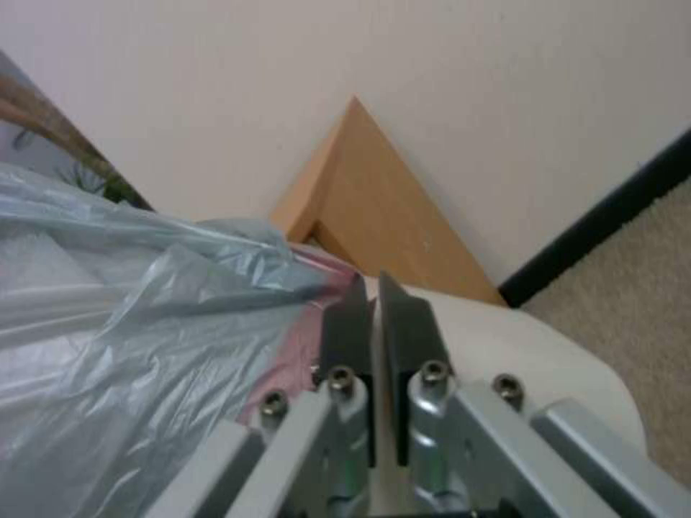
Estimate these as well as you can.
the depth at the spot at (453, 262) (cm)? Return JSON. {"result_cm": 51.6}
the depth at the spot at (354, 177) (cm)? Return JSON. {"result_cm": 37.9}
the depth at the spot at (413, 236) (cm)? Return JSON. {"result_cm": 43.5}
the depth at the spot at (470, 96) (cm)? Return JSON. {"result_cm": 56.3}
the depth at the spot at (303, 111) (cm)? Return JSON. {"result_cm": 60.5}
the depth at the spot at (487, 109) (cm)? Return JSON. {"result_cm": 56.8}
